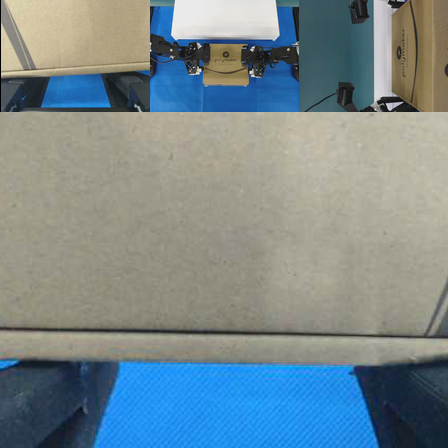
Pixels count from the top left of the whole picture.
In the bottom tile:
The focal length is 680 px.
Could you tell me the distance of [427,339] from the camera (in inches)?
4.63

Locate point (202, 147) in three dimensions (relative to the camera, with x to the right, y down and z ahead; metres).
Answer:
(-0.003, -0.021, 0.108)

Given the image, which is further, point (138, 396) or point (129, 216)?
point (138, 396)

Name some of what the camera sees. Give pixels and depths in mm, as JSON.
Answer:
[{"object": "box", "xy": [242, 195], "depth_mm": 110}]

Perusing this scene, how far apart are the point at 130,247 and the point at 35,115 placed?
25 mm

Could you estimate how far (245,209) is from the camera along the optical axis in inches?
4.37

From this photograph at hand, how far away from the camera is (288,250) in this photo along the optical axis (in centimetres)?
11.3

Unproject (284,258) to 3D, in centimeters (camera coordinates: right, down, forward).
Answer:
(1.0, -0.4, 11.4)

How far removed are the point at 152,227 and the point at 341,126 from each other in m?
0.034

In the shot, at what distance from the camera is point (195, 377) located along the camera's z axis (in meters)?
0.192

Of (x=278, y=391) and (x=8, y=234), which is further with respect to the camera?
(x=278, y=391)

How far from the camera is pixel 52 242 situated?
0.114m

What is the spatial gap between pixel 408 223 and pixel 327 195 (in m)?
0.014

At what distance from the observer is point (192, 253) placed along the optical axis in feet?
0.372

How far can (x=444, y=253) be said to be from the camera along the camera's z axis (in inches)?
4.47

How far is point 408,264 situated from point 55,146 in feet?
0.200

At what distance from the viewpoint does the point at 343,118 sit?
0.350ft

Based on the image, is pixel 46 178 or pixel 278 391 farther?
pixel 278 391
